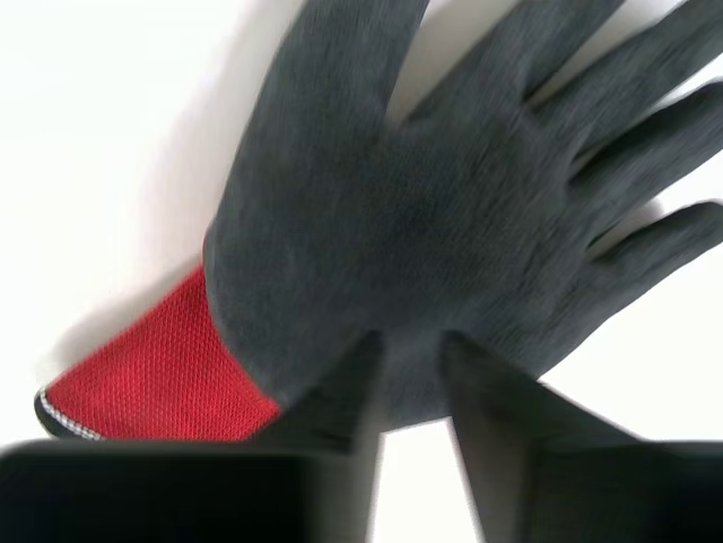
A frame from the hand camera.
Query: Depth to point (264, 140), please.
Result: 0.125 m.
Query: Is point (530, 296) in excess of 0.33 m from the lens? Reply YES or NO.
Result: NO.
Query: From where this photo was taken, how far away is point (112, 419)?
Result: 0.145 m.
